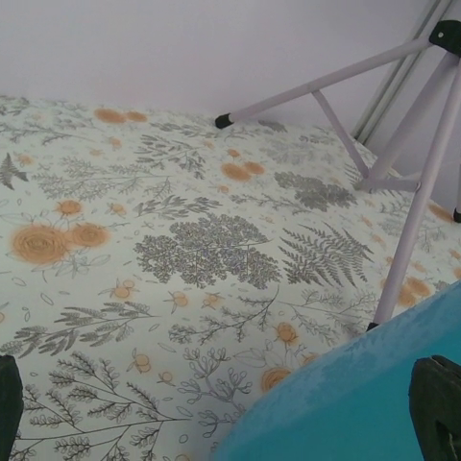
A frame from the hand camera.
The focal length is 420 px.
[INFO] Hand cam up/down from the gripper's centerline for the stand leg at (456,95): up
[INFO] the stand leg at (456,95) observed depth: 387 millimeters
